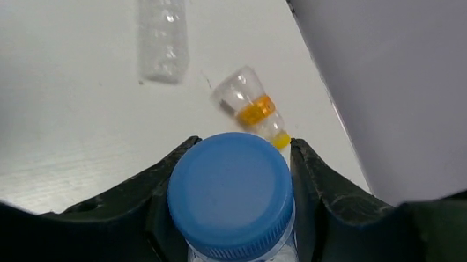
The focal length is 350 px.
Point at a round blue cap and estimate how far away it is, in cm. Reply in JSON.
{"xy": [229, 186], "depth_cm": 9.6}
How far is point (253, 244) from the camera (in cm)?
9.0
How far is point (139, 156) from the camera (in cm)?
45.1
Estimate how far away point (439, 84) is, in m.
0.623
